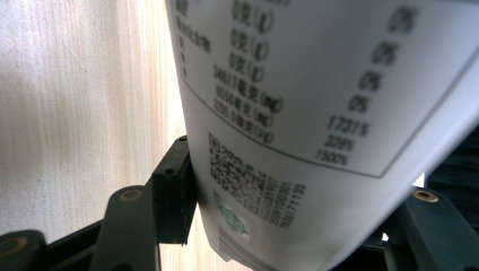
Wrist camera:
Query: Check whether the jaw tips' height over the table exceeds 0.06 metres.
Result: Yep
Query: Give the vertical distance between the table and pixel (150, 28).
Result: 0.000 metres
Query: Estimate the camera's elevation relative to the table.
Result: 0.135 metres
